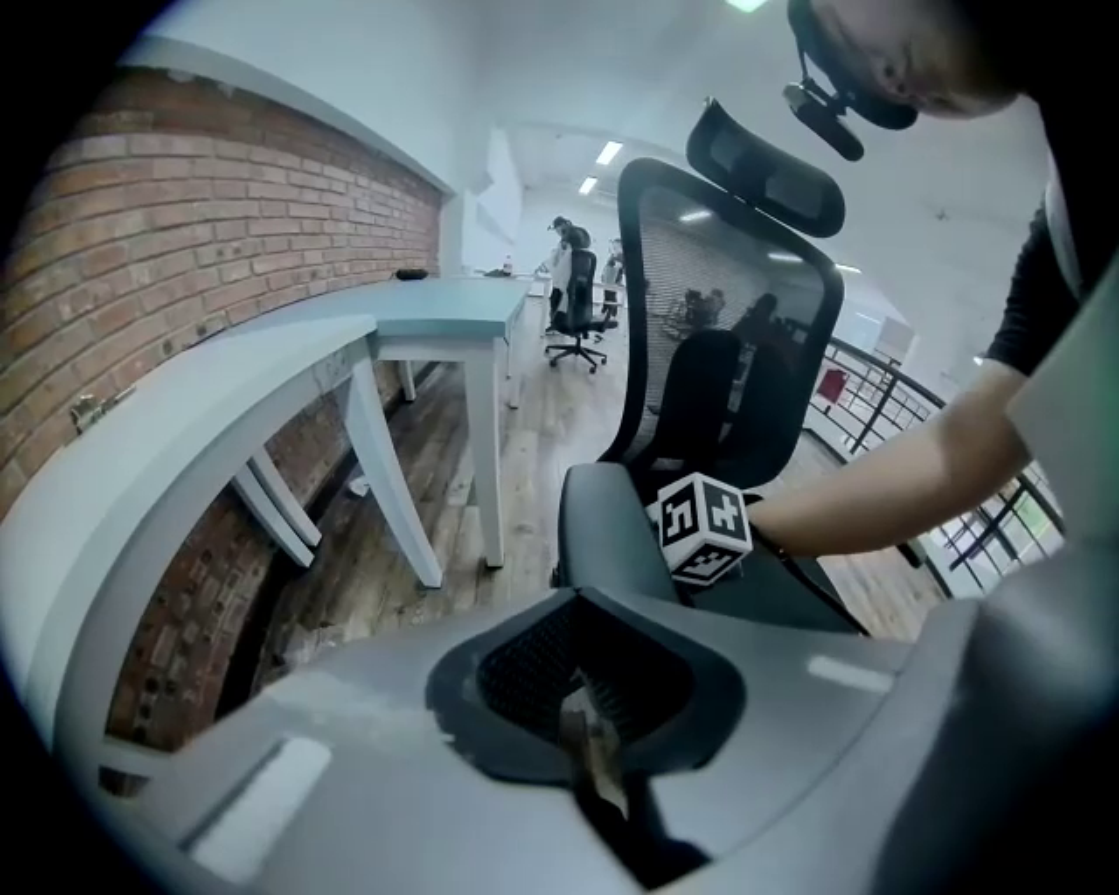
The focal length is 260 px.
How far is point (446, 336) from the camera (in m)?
0.360
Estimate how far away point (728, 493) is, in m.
0.219
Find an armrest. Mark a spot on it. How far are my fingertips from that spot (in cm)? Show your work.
Where the fingertips would meet: pixel (588, 580), depth: about 11.0 cm
Armrest: pixel (607, 542), depth: about 20.9 cm
Ahead = object depth - fingertip depth = 20.9 - 11.0 = 9.9 cm
Right of the fingertips: about 2.2 cm
Down from the fingertips: about 1.5 cm
Distance = sqrt(ahead^2 + right^2 + down^2) = sqrt(9.9^2 + 2.2^2 + 1.5^2) = 10.3 cm
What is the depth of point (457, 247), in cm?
168.9
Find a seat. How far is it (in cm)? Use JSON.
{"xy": [577, 322], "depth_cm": 207.8}
